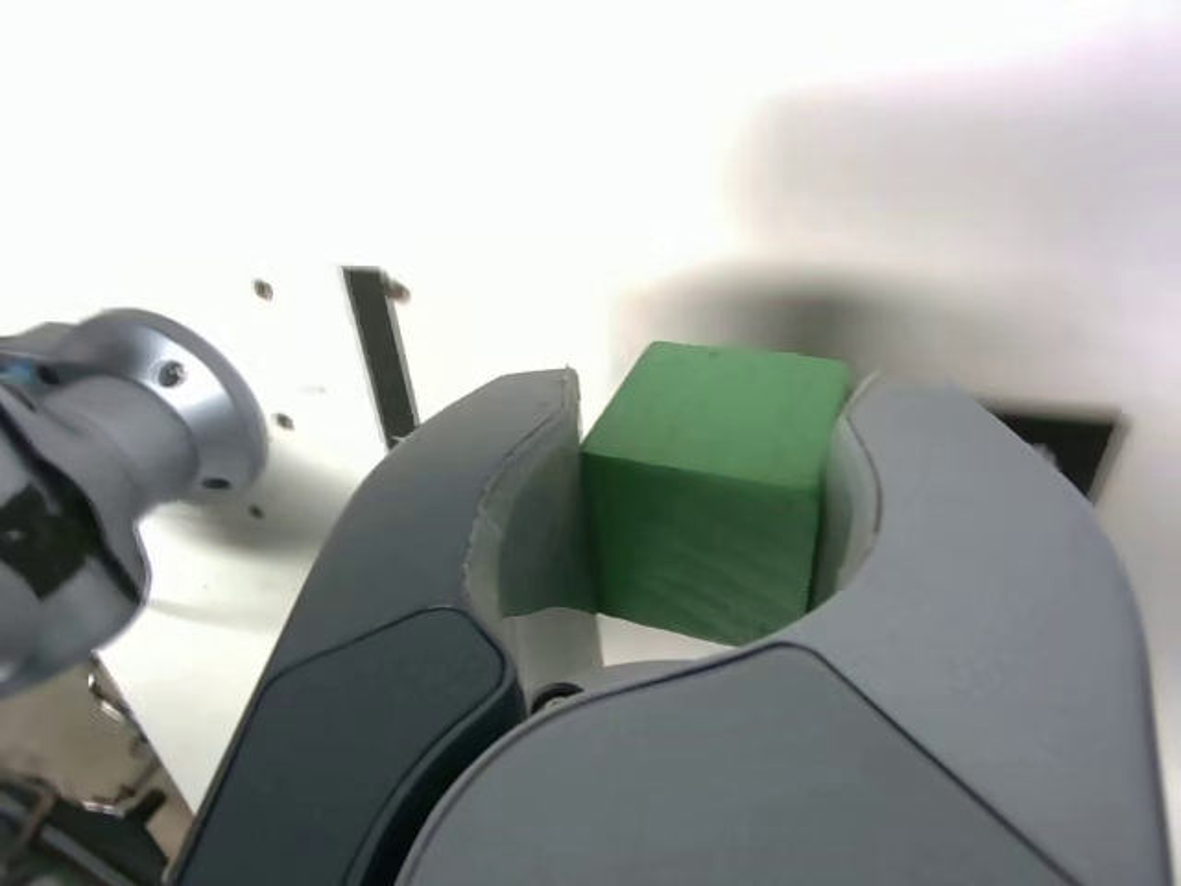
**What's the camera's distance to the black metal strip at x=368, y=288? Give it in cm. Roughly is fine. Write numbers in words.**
Twenty-nine centimetres.

